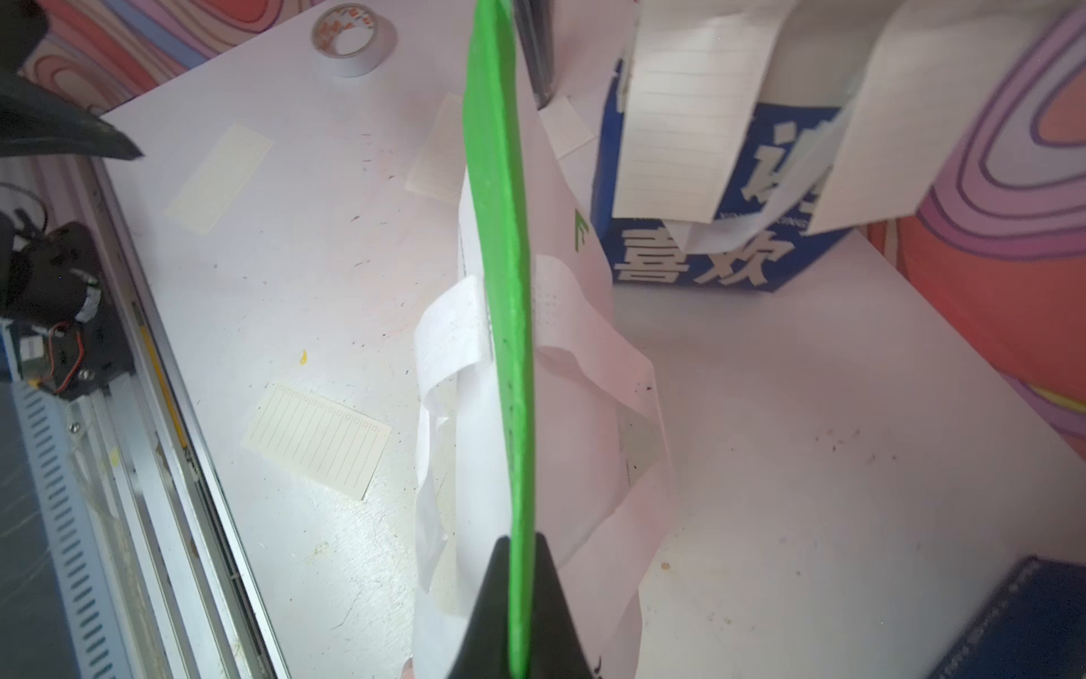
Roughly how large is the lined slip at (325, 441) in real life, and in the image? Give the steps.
Real span ≈ 13.7 cm
Edge pixels: (257, 412), (376, 464)
Span in the image = √((376 - 257)² + (464 - 412)²) = 130 px
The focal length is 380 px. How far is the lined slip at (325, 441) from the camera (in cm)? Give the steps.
Distance from the camera = focal length · real span / span in the image = 380 · 13.7 / 130 = 40.0 cm
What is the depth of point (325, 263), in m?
0.433
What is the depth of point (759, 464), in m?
0.366
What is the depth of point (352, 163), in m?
0.469
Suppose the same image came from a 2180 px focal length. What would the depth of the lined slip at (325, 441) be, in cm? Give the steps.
Distance from the camera = focal length · real span / span in the image = 2180 · 13.7 / 130 = 229.7 cm
